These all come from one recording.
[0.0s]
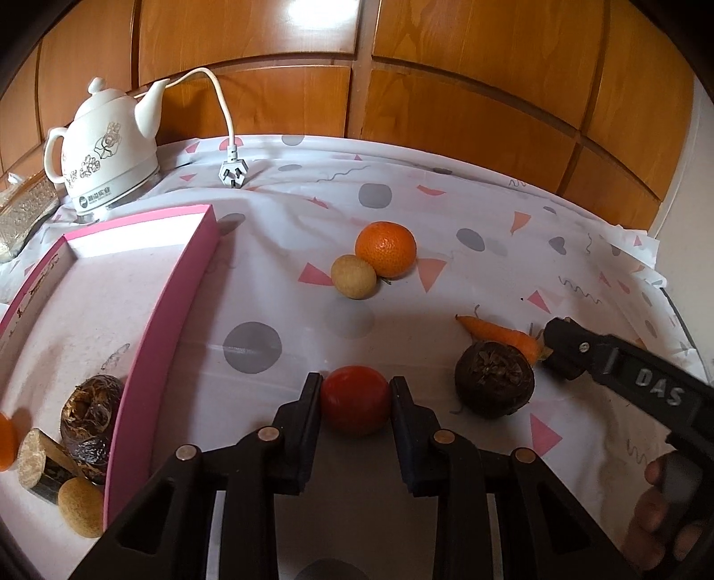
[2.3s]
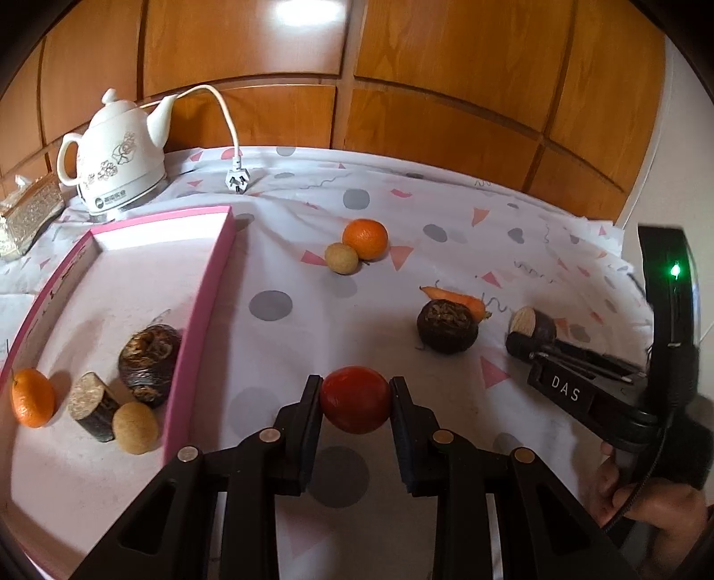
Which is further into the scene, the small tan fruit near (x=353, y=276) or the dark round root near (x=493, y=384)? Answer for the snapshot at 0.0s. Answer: The small tan fruit
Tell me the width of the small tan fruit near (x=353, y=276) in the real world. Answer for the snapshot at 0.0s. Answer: 29 millimetres
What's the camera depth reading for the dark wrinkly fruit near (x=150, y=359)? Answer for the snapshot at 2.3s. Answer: 111 millimetres
